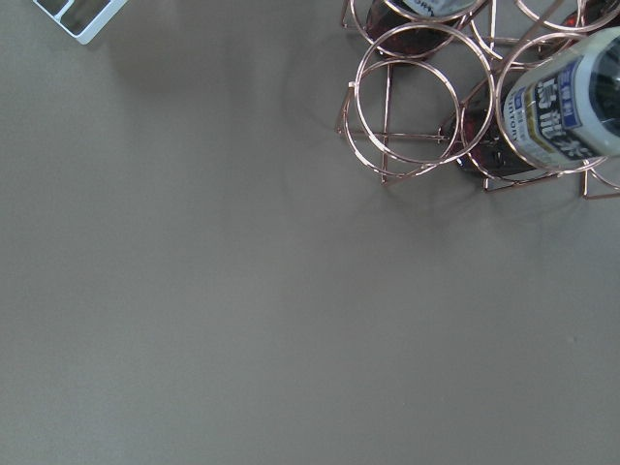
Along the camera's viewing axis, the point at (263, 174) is 38.2 cm out.
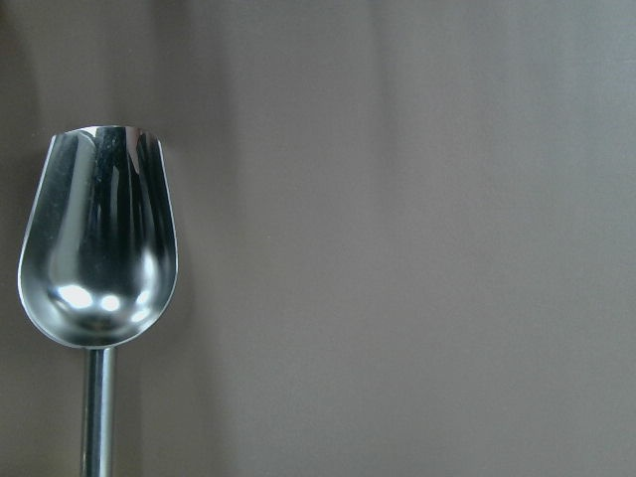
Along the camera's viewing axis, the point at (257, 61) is 32.4 cm out.
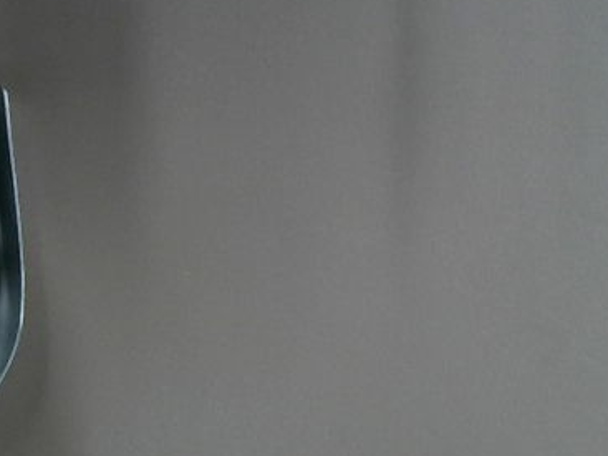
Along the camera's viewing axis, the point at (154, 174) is 31.2 cm out.
